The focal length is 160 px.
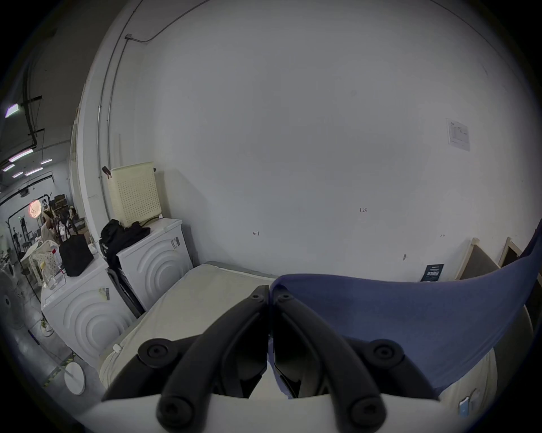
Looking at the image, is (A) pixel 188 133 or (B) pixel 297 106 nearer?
(B) pixel 297 106

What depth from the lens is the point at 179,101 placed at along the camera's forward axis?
2.903ft

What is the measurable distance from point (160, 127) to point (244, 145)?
0.871 m

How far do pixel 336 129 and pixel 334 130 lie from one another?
11mm

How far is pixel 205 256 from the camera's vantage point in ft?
4.262

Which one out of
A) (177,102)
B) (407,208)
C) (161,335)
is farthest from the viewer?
(177,102)

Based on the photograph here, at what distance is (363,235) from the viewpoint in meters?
0.814

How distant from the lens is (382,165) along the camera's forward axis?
665 mm

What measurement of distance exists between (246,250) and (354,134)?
989mm

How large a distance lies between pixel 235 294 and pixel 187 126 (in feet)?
3.894

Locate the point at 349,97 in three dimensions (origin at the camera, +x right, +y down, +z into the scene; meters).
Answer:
(0.392, -0.607, 0.598)

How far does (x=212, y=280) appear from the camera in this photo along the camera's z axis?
0.967 m

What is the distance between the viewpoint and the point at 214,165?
0.977 metres

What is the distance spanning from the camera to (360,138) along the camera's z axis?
0.660 meters

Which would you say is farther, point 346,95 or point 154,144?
point 154,144

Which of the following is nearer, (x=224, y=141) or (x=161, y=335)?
(x=161, y=335)

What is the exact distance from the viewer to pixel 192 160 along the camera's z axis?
101.9cm

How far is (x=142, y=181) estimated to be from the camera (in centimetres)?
96.0

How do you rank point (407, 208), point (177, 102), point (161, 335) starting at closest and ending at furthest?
point (161, 335) < point (407, 208) < point (177, 102)

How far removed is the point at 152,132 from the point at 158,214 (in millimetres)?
763

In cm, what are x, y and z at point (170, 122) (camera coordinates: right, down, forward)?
(-80.3, -76.0, 97.1)

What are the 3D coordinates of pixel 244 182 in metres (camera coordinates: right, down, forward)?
(-0.165, -0.211, 0.948)

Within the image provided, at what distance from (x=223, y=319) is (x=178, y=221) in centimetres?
126.4
